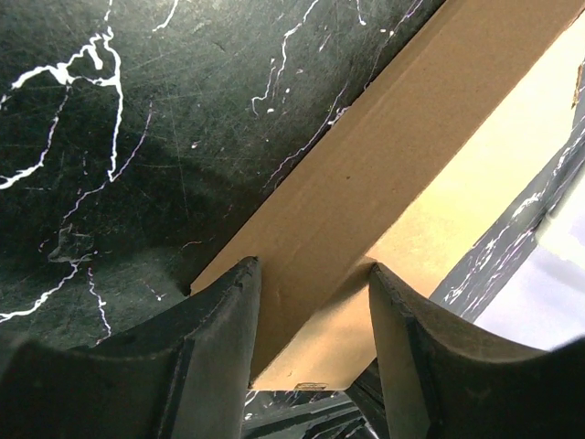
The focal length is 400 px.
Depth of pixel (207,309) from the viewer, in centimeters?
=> Measured from the camera, pixel (207,309) is 9.7 cm away.
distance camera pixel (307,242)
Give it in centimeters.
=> The z-distance from the camera to pixel (307,242) is 14.9 cm.
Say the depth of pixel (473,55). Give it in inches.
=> Pixel (473,55) is at a depth of 5.6 in.
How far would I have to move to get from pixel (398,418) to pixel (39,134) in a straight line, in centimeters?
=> From pixel (398,418) to pixel (39,134) it is 11.1 cm.
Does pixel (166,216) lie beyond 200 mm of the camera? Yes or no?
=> No
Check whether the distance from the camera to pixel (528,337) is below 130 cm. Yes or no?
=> Yes
